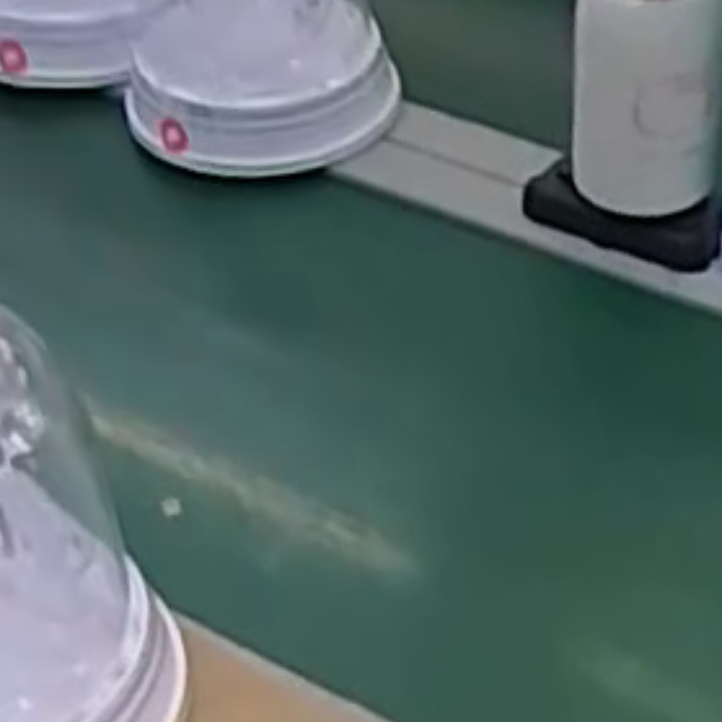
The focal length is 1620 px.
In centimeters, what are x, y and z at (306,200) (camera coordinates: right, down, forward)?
(-2.9, -8.8, 90.6)

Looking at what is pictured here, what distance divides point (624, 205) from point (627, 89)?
0.070m

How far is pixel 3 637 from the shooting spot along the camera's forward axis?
1.951 ft

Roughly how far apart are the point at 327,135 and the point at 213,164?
66 millimetres

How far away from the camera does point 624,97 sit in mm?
770

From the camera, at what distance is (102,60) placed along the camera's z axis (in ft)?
3.214

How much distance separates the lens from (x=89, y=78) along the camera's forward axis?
0.989m

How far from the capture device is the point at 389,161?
3.049 feet

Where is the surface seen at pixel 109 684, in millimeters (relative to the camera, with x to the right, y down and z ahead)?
(-88, 114, 575)

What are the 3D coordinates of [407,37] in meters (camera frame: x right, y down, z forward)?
(0.034, -0.230, 1.178)

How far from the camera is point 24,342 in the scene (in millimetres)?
545

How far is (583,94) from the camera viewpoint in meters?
0.779

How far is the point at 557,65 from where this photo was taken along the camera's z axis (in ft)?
3.726

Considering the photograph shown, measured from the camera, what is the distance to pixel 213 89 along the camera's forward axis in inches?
36.14
